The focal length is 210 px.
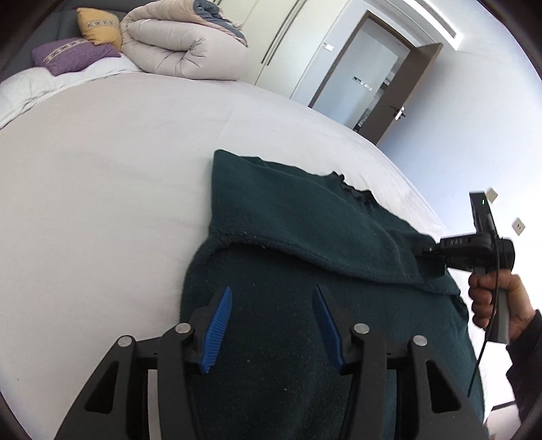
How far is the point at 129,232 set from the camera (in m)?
0.139

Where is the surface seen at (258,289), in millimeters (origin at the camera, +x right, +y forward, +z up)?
(-9, 150, -41)

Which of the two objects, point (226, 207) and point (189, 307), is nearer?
point (189, 307)

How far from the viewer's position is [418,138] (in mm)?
1510

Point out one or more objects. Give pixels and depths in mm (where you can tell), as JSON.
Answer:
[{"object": "yellow pillow", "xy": [98, 28]}, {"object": "dark green knit sweater", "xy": [305, 237], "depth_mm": 200}, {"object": "purple pillow", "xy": [70, 56]}, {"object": "open door", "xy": [400, 98], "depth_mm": 1544}, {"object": "rolled beige duvet", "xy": [176, 44]}, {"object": "white bed", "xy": [101, 186], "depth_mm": 153}]

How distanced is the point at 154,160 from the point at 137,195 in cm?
6.8

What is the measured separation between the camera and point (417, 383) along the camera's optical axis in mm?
42

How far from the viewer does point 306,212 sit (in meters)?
0.225

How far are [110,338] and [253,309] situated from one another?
0.326 ft

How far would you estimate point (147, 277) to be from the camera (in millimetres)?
125

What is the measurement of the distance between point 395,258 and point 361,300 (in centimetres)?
9.1

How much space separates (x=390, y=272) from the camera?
217 mm

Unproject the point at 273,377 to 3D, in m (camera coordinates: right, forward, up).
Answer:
(0.002, 0.107, -0.090)

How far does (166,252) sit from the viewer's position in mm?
145

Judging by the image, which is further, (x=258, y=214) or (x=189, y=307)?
(x=258, y=214)

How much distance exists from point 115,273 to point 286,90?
2491mm

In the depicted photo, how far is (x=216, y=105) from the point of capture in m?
0.460

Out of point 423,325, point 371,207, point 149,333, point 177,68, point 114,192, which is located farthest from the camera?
point 177,68
